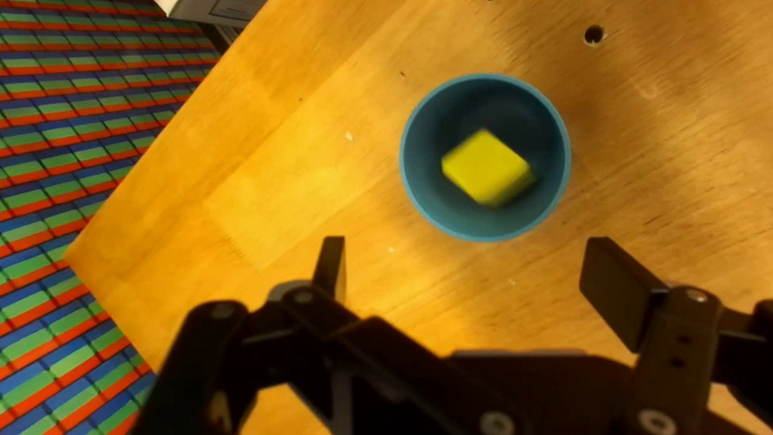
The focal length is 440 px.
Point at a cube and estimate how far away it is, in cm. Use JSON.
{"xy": [485, 165], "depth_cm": 23.7}
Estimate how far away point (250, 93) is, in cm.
33.5
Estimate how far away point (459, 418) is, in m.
0.068
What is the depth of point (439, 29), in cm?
27.3
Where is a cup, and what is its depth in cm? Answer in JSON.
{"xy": [423, 180], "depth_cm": 23.9}
